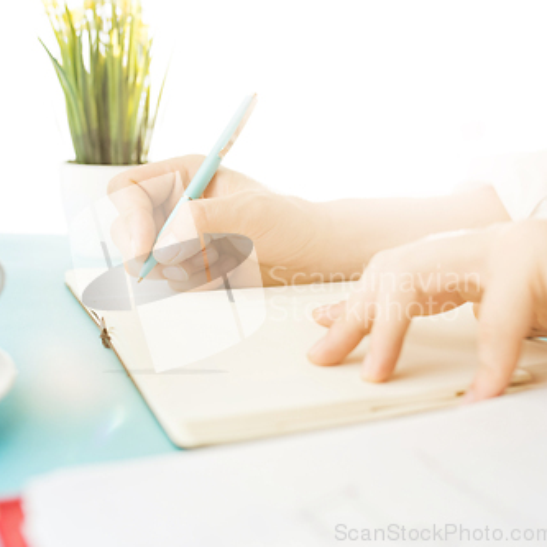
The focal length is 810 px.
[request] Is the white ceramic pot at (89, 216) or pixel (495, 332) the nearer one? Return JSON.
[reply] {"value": "pixel (495, 332)"}
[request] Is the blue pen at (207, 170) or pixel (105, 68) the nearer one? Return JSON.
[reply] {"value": "blue pen at (207, 170)"}
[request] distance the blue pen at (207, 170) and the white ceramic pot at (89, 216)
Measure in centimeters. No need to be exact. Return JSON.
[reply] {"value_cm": 11}
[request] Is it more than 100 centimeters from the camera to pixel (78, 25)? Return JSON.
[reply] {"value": false}
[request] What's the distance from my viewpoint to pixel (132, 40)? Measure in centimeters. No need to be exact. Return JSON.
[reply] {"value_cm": 70}
